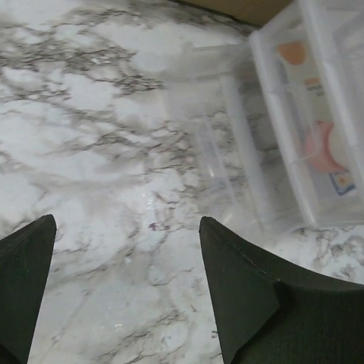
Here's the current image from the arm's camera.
The gripper's remaining advance to be level with the pink disc at (324,148) is 15.3 cm.
The left-right offset of the pink disc at (324,148) with respect to the end effector is 20.4 cm to the right.
